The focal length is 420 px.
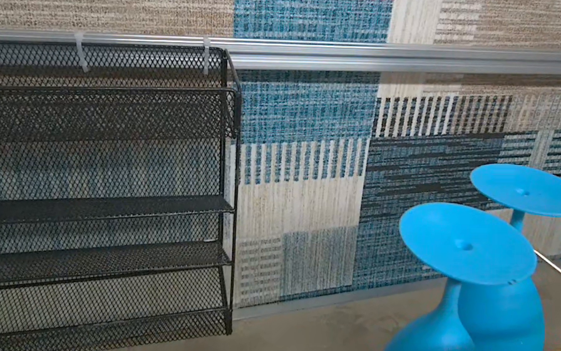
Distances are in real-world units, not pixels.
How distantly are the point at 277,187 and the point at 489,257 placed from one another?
41.6 cm

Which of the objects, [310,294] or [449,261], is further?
[310,294]

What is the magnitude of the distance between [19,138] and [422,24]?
50.0cm

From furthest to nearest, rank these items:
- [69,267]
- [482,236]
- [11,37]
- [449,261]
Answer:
[69,267] → [11,37] → [482,236] → [449,261]

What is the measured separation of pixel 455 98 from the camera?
647 millimetres

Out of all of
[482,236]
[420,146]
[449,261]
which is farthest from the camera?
[420,146]

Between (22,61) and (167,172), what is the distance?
0.207 m

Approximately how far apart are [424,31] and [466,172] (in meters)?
0.260

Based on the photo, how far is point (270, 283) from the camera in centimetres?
70.1

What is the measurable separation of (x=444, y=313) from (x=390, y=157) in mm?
414

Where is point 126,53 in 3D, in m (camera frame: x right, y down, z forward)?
(-0.169, -0.126, 0.458)

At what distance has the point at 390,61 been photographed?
532mm

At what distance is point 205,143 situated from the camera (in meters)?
0.566

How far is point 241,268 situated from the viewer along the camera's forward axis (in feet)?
2.217

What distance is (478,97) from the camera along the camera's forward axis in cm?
65.7

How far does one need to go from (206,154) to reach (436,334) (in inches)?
14.85

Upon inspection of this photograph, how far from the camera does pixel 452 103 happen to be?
2.129ft

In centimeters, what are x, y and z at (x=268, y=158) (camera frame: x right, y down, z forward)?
(-1.8, -2.5, 61.1)

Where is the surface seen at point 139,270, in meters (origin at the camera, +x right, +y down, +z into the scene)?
(-0.185, 0.114, 0.566)

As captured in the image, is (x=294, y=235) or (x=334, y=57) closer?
(x=334, y=57)

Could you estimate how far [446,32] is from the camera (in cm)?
58.8

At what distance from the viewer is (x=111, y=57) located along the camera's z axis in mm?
457

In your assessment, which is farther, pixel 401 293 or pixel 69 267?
pixel 401 293
